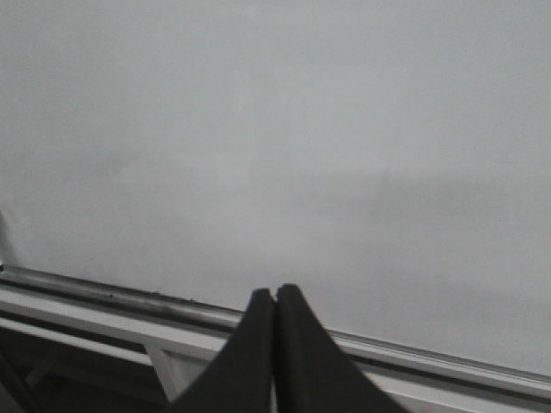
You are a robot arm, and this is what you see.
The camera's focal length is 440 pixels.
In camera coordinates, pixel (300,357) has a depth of 3.1 inches.
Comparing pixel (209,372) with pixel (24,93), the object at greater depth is pixel (24,93).
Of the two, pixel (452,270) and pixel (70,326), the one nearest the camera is pixel (452,270).
